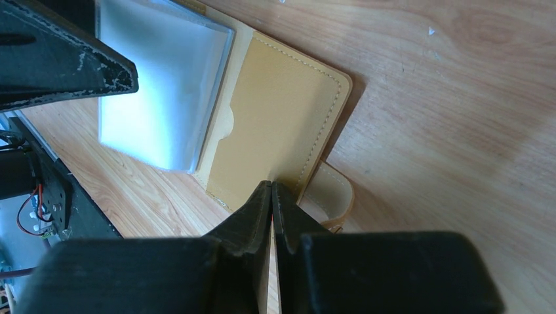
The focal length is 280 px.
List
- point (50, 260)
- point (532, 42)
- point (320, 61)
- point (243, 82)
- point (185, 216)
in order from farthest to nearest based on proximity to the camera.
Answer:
1. point (185, 216)
2. point (243, 82)
3. point (320, 61)
4. point (532, 42)
5. point (50, 260)

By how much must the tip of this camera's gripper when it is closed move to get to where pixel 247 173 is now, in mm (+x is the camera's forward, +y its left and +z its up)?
(12, 10, 8)

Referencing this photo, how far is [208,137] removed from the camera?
17.5 cm

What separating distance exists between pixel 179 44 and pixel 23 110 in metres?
0.406

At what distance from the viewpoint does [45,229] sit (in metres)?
0.384

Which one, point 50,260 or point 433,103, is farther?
point 433,103

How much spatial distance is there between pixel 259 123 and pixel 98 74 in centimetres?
7.5

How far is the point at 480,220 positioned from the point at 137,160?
23.9 cm

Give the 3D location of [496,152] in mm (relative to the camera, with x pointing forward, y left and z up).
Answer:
(97, -77, 1)

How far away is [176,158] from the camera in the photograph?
0.176 m

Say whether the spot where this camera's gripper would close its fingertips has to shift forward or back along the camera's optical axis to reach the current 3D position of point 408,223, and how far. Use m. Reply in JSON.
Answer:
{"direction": "back", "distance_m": 0.031}

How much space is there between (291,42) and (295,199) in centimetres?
7.8

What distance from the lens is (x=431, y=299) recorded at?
0.098 ft

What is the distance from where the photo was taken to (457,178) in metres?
0.105

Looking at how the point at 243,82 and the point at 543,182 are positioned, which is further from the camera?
the point at 243,82

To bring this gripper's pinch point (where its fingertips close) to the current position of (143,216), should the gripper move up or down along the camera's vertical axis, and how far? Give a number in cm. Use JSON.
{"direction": "down", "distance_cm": 3.7}

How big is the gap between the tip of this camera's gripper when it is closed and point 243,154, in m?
0.025

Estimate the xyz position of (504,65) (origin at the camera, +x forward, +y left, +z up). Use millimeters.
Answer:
(91, -75, 30)

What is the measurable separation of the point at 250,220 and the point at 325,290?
0.201 feet

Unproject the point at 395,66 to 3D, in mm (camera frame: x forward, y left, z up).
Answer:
(111, -48, 35)

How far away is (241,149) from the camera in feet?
0.527

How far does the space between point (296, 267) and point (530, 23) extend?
10.4 cm

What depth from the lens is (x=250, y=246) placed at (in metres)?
0.068

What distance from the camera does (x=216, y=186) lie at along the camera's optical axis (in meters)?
0.178

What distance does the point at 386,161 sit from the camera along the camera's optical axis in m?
0.119

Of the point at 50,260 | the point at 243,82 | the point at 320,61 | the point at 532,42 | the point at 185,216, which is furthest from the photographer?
the point at 185,216
